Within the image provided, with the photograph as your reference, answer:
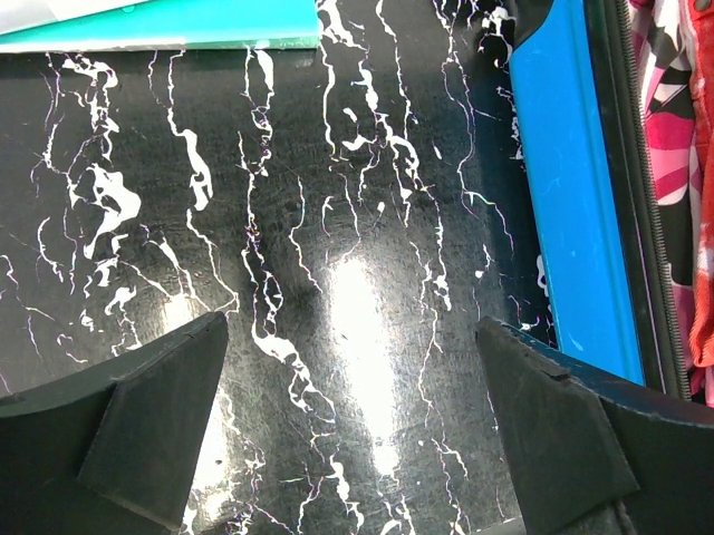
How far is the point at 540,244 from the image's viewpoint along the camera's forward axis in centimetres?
31.7

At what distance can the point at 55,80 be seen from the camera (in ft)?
0.867

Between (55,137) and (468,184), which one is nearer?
(55,137)

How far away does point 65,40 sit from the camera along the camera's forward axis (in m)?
0.255

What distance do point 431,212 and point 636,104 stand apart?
141 millimetres

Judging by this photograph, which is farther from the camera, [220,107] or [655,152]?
[220,107]

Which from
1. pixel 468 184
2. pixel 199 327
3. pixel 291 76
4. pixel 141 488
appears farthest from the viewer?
pixel 468 184

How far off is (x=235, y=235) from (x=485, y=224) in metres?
0.183

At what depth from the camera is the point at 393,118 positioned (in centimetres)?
31.2

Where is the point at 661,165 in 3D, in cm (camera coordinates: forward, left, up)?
(24.9, -17.5, 6.2)

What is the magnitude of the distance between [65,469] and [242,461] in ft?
0.814

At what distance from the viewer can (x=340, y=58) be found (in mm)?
303

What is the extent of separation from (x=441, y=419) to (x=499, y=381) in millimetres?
210

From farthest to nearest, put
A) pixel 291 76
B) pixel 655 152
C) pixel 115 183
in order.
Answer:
pixel 291 76 > pixel 115 183 > pixel 655 152

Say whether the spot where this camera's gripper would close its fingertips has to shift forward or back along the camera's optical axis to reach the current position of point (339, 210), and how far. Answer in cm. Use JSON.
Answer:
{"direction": "forward", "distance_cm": 15.5}

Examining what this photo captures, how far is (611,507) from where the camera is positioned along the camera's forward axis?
74mm

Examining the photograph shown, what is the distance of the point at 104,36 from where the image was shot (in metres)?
0.259

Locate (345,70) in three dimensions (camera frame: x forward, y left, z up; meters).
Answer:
(0.304, 0.009, 0.141)

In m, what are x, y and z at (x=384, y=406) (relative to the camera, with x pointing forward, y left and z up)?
(0.314, -0.019, -0.097)

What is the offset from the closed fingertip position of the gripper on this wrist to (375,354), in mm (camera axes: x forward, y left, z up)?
(163, -14, -40)

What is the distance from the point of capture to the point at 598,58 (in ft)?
0.742

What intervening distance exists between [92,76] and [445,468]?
361 mm

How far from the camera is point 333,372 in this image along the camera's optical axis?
0.305 meters

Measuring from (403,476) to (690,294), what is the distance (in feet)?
0.728

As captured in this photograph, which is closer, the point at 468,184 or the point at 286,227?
the point at 286,227

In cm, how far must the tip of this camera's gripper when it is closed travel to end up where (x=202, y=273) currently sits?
17.0

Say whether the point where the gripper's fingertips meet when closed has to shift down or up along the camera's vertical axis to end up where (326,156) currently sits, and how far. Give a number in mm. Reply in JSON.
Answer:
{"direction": "up", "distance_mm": 99}
